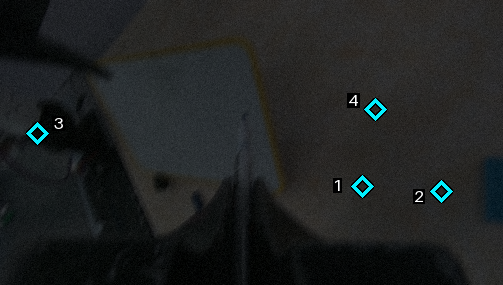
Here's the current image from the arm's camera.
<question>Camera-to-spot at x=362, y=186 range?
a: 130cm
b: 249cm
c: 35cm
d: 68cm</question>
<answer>c</answer>
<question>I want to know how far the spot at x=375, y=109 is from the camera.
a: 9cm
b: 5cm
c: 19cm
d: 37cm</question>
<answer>d</answer>
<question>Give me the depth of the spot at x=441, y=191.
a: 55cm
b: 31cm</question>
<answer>b</answer>
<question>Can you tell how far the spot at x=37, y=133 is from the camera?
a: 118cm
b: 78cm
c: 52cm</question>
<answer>c</answer>
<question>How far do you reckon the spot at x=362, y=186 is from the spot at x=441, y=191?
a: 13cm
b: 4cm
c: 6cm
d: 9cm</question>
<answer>d</answer>
